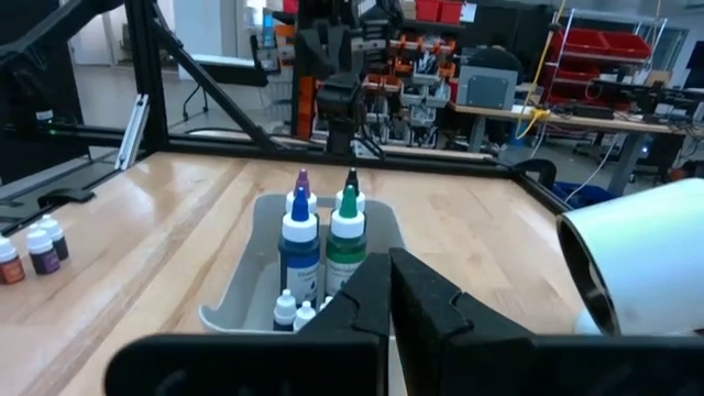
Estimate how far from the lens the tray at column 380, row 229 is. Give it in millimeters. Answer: 364 mm.
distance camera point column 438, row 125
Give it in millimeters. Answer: About 2302 mm from the camera.
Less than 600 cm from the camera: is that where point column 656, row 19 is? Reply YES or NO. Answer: YES
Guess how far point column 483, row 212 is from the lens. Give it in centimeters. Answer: Looks like 58 cm.
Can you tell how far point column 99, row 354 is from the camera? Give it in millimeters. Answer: That's 267 mm.
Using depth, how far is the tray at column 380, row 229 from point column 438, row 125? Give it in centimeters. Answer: They're about 207 cm apart.
